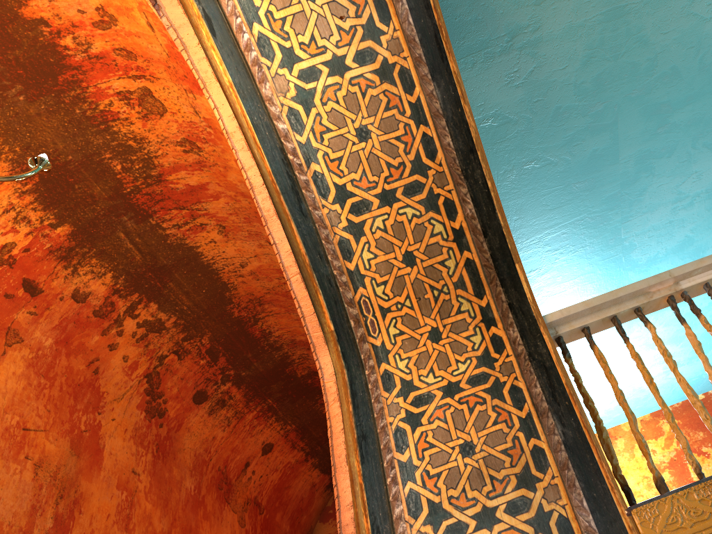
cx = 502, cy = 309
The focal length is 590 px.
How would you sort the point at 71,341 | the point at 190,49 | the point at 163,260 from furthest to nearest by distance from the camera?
the point at 163,260 > the point at 71,341 > the point at 190,49

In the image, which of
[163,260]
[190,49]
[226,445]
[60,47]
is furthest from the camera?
[226,445]

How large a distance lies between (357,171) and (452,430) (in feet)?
4.75

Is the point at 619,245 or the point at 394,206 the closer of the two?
the point at 394,206

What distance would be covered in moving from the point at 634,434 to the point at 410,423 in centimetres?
108

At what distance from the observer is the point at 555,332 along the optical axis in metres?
3.18

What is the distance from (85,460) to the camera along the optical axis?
4098 mm

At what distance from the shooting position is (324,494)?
7454mm

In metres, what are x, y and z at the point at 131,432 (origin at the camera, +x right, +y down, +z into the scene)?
(-2.88, 0.97, 4.67)

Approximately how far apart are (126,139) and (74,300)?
1.21m

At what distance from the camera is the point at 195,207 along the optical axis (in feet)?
14.7

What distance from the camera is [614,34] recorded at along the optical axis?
3597 mm

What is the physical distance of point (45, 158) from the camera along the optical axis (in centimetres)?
194

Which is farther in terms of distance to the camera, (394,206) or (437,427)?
(394,206)

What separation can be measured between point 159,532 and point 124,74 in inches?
131

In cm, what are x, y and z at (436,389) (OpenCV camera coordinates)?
(-31, 41, 301)

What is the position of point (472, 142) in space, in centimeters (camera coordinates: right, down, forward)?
(-16, -89, 317)

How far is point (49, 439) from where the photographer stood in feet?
12.6

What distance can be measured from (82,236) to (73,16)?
4.84 ft

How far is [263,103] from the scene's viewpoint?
117 inches

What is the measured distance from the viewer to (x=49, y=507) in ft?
12.0

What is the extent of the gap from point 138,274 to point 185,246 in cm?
40

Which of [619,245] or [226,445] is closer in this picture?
[619,245]
